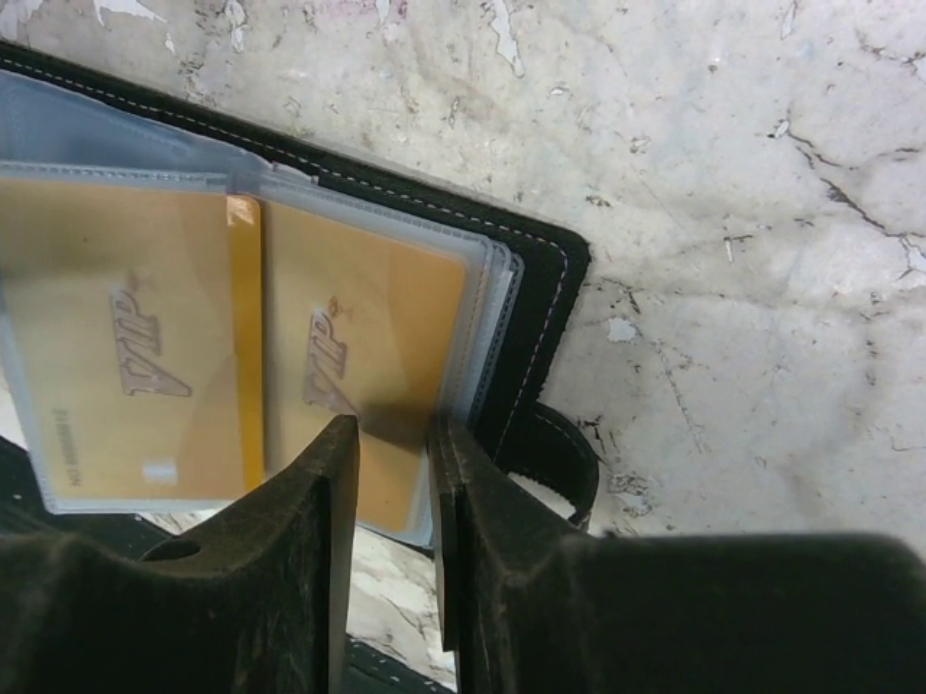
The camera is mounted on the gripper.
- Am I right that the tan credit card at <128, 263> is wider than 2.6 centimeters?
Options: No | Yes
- Yes
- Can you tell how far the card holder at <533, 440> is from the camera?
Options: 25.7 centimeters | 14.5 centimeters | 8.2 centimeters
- 14.5 centimeters
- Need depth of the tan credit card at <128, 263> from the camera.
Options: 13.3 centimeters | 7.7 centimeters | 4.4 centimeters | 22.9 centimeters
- 13.3 centimeters
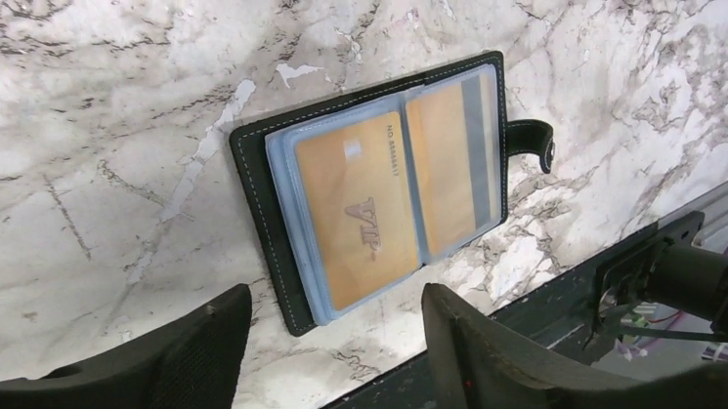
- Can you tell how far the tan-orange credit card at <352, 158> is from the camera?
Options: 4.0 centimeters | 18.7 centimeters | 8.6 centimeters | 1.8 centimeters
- 18.7 centimeters
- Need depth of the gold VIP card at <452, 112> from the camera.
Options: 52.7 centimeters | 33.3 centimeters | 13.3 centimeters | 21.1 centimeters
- 21.1 centimeters
